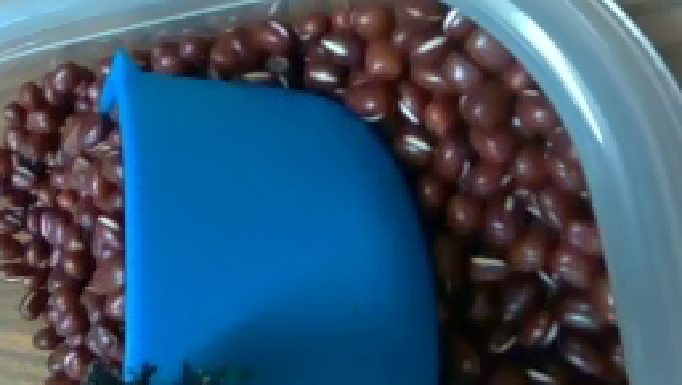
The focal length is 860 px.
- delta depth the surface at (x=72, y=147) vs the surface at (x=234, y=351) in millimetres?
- by 66 millimetres
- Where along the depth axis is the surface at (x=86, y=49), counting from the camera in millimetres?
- About 162 millimetres from the camera.
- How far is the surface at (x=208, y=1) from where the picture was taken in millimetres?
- 127 millimetres from the camera.
